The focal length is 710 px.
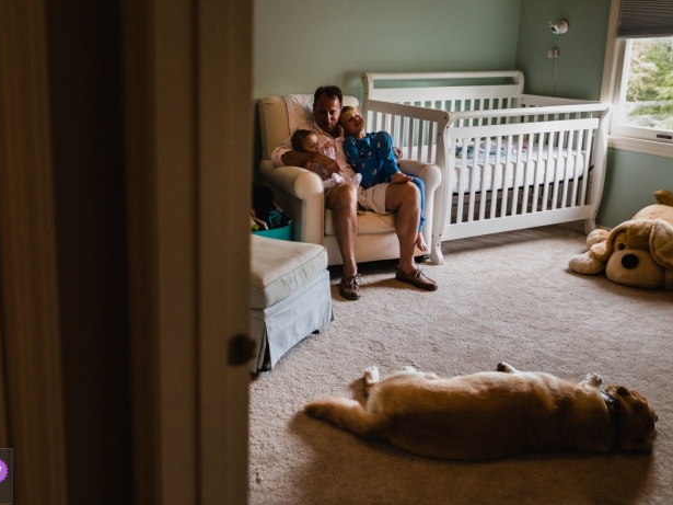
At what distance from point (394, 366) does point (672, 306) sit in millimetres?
1665

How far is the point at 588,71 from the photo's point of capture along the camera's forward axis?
4.83 meters

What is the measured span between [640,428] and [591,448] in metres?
0.16

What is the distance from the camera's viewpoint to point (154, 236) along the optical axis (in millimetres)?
843

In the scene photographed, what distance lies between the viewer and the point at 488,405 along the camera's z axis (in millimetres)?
2028

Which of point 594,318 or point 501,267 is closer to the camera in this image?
point 594,318

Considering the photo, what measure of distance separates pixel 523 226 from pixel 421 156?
0.76 meters

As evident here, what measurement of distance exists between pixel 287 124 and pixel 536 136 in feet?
7.28

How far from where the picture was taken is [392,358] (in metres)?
2.77

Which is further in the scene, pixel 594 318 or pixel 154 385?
pixel 594 318

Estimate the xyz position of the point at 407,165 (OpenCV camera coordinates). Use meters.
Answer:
(0.39, -0.47, 3.92)

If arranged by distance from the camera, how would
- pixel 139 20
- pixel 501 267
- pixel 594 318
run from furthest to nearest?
pixel 501 267, pixel 594 318, pixel 139 20

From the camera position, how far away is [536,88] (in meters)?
5.25

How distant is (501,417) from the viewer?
2.04 metres

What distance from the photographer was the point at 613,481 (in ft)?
6.72

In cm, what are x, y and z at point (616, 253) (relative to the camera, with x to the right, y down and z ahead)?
(151, 1, 388)

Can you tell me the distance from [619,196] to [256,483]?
3607 millimetres

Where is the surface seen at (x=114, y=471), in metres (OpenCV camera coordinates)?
(-0.31, 0.31, 1.00)

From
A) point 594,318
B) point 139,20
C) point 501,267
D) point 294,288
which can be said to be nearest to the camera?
point 139,20

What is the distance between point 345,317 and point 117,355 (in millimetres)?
2273

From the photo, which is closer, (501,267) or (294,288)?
(294,288)

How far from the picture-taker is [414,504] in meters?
1.90

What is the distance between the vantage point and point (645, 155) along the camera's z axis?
452cm
